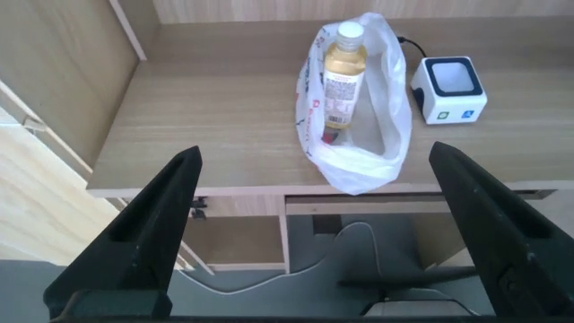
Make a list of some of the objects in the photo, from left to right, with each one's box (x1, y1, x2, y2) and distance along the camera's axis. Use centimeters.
1. white plastic bag: [296, 13, 412, 195], 40.0 cm
2. clear plastic bottle: [323, 22, 368, 143], 42.8 cm

